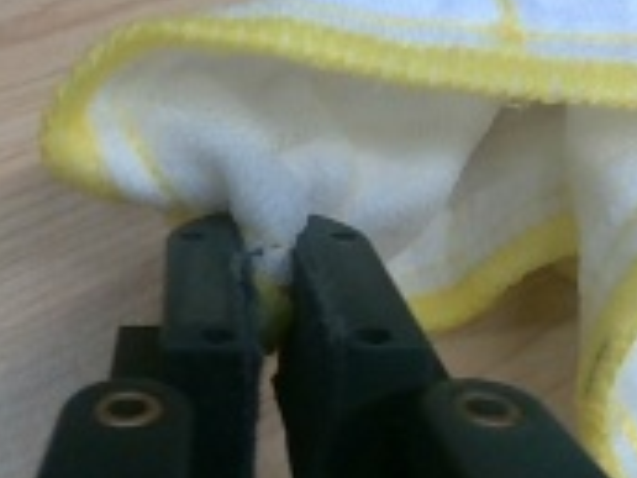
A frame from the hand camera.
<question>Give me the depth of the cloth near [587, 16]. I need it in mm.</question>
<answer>102 millimetres</answer>
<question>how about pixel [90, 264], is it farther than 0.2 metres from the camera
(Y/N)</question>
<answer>N</answer>
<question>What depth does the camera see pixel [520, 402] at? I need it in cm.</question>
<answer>8 centimetres</answer>
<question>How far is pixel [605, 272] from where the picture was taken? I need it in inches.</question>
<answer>4 inches</answer>
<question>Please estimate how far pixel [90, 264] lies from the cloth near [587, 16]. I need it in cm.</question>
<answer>8 centimetres</answer>
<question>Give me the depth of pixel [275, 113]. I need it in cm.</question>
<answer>10 centimetres</answer>
